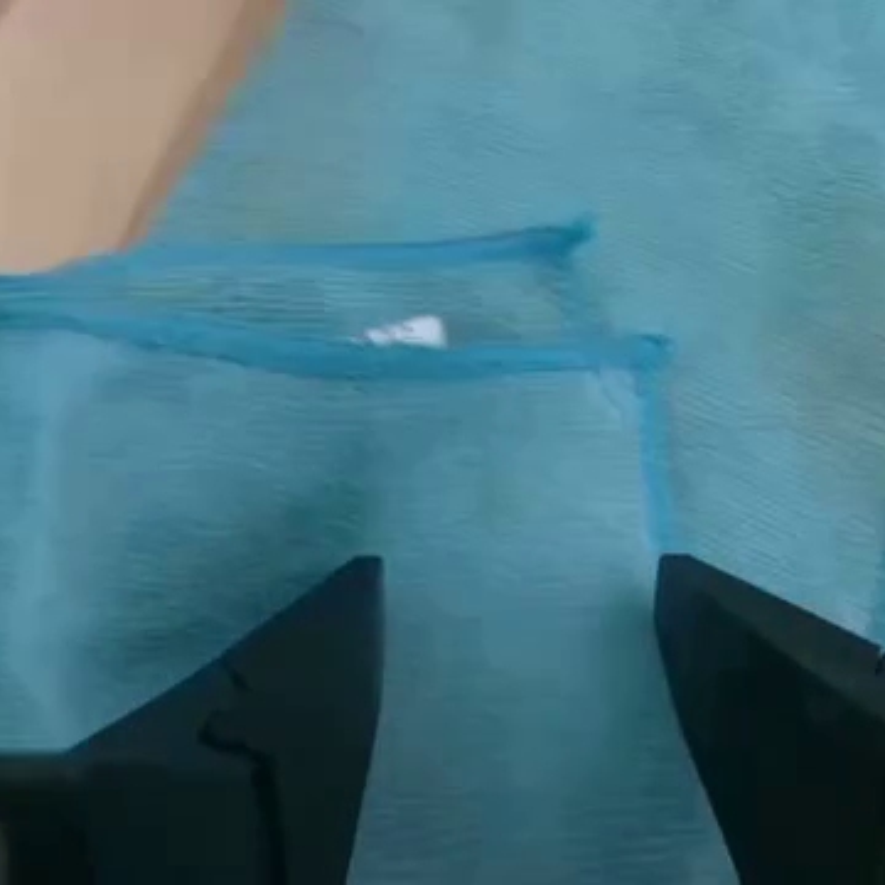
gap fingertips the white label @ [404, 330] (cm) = 4.8
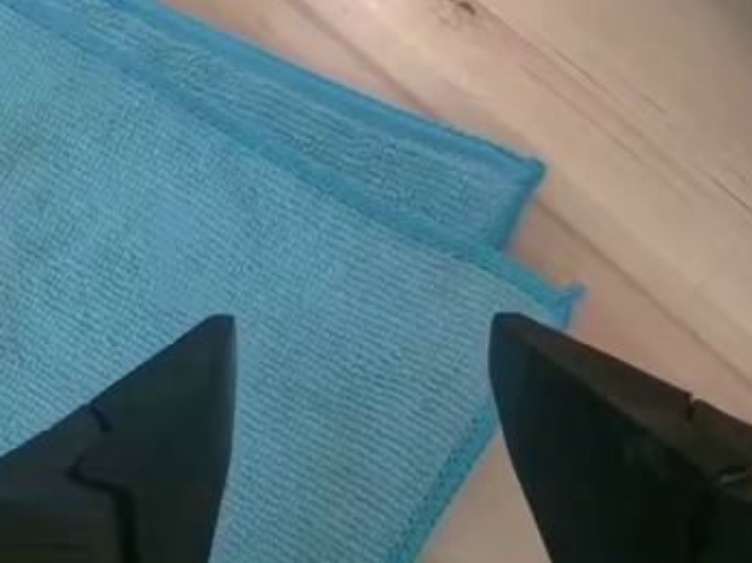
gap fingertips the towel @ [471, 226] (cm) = 6.3
